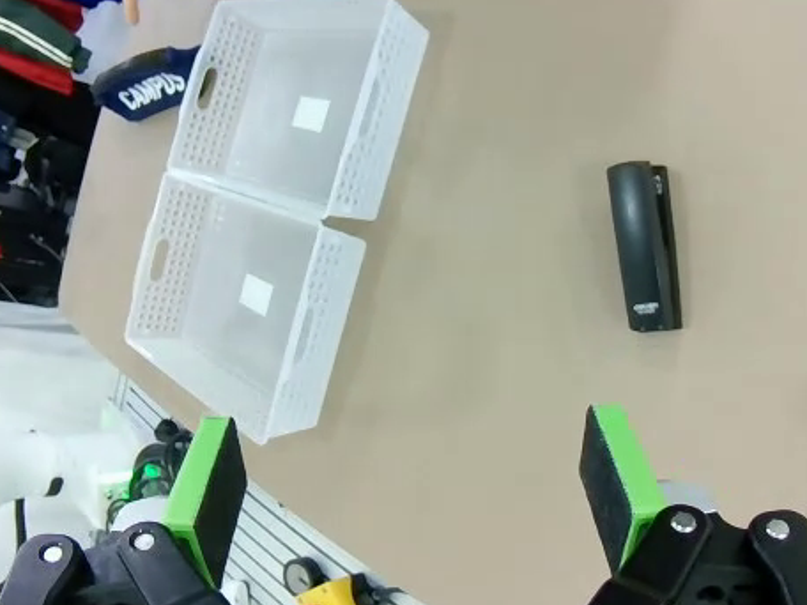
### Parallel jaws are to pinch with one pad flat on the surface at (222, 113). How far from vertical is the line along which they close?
~77 degrees

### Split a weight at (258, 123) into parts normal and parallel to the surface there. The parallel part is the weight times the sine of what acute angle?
~1 degree

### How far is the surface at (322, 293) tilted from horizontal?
~81 degrees

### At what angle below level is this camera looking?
~53 degrees

